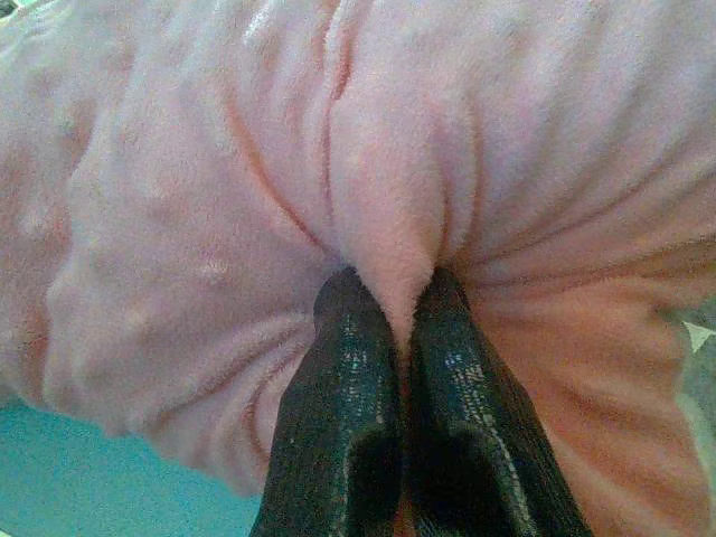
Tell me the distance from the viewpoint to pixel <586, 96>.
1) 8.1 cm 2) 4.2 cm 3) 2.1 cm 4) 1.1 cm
1)
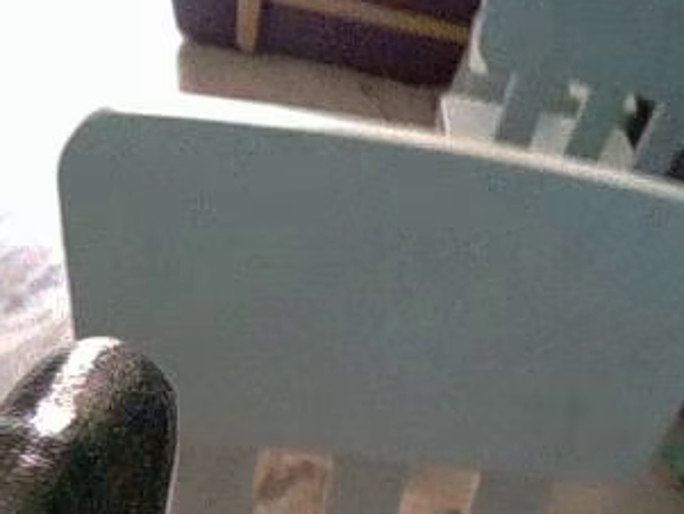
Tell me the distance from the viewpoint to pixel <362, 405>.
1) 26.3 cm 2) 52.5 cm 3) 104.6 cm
2)
